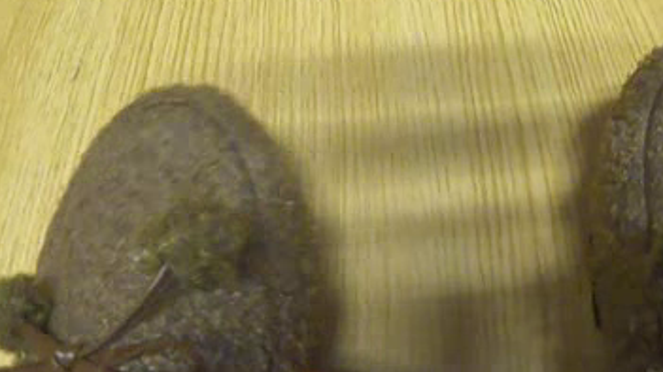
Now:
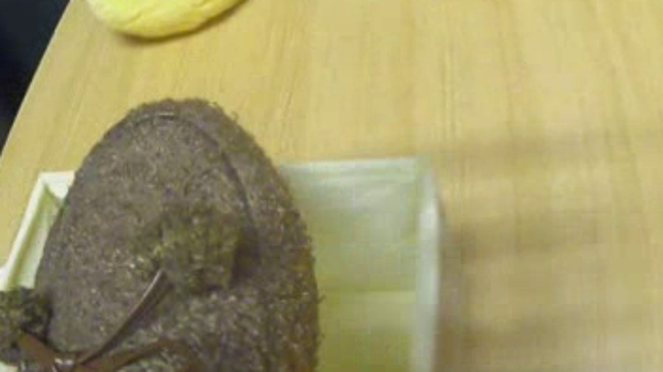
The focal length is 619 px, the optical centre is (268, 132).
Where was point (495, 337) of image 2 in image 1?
hidden
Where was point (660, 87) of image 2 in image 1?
out of view
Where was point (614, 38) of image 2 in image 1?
out of view
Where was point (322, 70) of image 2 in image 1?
out of view
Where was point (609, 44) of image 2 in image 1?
out of view
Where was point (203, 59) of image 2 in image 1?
out of view
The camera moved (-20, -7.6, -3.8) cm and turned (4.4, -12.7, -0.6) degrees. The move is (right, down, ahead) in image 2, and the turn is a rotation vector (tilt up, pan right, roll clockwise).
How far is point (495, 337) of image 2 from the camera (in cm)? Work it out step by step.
Same point in image 1: hidden, so can't triangulate
Depth ~ 32.4 cm
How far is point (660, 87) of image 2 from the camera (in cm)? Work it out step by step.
Same point in image 1: out of view, so can't triangulate
Depth ~ 36.2 cm
